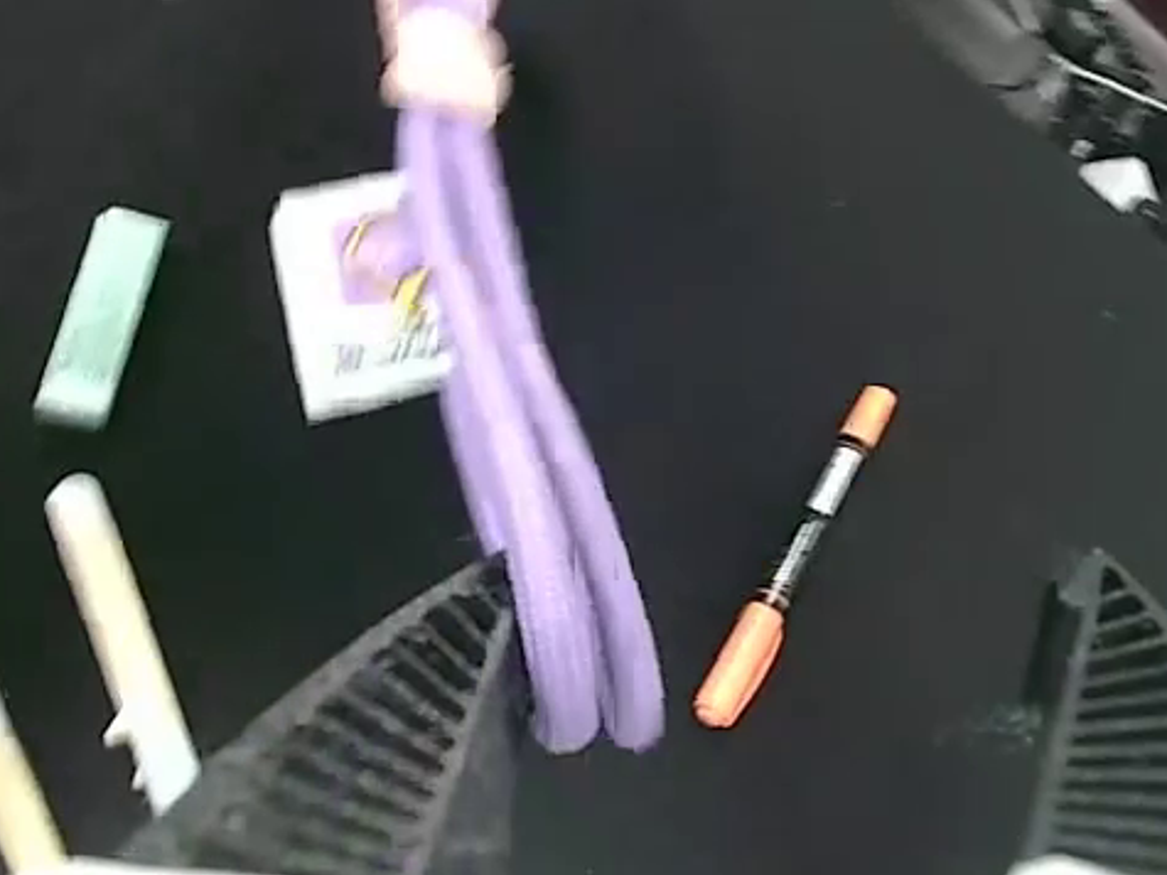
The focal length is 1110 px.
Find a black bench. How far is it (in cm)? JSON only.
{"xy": [920, 163], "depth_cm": 44.1}
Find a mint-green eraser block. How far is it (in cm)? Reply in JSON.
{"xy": [104, 310], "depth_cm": 30.6}
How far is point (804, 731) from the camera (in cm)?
35.3
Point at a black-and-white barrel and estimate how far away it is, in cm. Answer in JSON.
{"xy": [802, 559], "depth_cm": 36.2}
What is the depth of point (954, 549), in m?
0.39
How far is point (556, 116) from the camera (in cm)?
38.5
